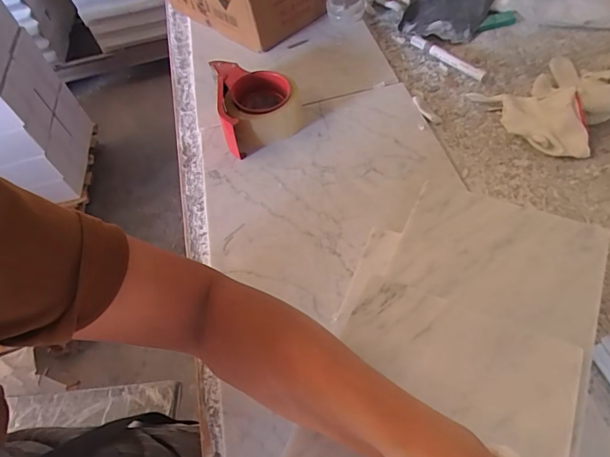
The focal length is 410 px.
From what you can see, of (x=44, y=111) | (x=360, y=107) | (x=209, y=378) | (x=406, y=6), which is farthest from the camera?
(x=44, y=111)

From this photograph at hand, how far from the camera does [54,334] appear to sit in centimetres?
24.0

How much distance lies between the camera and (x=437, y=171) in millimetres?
494

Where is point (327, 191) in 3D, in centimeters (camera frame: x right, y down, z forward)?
(2.7, -4.6, 50.2)

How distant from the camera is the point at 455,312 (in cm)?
30.3

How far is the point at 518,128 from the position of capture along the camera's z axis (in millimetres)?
506

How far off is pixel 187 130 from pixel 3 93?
38.38 inches

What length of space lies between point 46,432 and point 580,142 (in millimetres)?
660

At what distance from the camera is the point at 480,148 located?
52.4 centimetres

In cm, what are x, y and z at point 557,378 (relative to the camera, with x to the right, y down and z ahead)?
(16.2, 9.6, 26.3)

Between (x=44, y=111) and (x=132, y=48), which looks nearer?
(x=44, y=111)

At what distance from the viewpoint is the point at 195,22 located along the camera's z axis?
0.805m

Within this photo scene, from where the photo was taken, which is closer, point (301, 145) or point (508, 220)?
point (508, 220)

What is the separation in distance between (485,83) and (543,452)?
1.646 feet

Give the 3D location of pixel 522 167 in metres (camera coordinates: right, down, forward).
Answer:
(0.262, -0.073, 0.495)

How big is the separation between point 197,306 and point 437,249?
0.198 m

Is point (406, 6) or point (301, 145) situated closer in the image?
point (301, 145)

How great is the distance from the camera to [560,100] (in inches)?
19.40

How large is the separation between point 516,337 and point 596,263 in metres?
0.099

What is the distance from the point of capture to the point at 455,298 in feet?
1.020

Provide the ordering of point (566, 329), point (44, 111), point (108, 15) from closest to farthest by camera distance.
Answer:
point (566, 329)
point (44, 111)
point (108, 15)

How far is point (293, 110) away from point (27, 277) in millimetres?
405

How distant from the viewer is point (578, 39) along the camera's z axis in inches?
24.68
